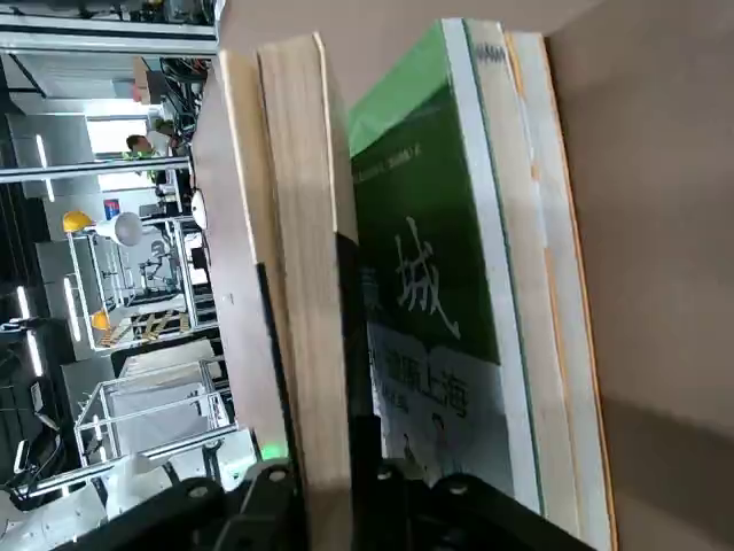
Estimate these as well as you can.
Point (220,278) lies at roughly 146.9cm from the camera.
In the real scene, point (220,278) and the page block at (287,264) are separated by 144.8cm, point to point.
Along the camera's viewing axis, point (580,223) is 15.8cm out.
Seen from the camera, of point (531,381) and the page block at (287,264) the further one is point (531,381).
